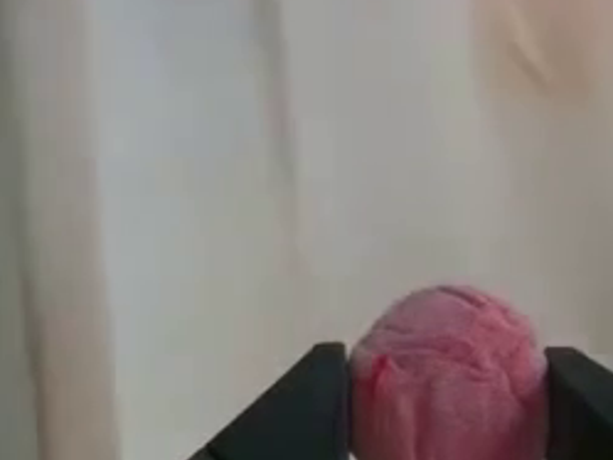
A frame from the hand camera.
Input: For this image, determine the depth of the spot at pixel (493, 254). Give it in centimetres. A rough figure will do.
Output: 18cm.
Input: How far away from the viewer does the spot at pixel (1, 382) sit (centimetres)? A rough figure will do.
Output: 19cm.
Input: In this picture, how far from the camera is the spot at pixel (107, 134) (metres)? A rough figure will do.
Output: 0.19m.
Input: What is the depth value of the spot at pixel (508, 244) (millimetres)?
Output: 178mm.
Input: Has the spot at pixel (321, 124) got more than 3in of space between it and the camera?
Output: Yes.
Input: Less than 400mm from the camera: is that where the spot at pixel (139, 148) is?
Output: Yes.
